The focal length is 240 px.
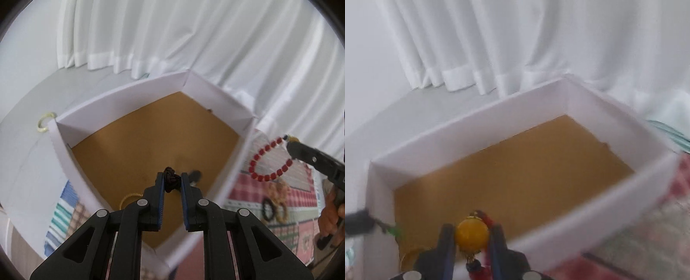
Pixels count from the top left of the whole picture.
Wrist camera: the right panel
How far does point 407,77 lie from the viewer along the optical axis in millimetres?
938

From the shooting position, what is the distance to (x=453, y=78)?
31.98 inches

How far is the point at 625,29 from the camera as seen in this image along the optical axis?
1.323ft

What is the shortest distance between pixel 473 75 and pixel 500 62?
0.140m

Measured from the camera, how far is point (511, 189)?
0.422m

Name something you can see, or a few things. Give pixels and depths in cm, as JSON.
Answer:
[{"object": "box", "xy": [592, 229], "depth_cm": 27.2}]

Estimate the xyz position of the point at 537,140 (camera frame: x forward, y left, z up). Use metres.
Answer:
(0.517, -0.043, 0.000)

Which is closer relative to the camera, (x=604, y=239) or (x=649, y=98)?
(x=604, y=239)

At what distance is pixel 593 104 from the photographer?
45.2 cm

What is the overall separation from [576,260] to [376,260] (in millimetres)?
291

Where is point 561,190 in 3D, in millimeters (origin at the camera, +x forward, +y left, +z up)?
(401, -77, -84)

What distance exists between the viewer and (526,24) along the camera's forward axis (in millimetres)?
533

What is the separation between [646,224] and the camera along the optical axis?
1.042 ft

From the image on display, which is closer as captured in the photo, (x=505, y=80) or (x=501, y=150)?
(x=501, y=150)

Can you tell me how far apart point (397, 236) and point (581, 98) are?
1.491ft

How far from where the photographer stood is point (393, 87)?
0.906 metres

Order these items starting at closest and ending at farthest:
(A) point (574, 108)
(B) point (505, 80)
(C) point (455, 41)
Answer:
(A) point (574, 108), (B) point (505, 80), (C) point (455, 41)

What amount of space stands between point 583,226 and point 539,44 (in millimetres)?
416
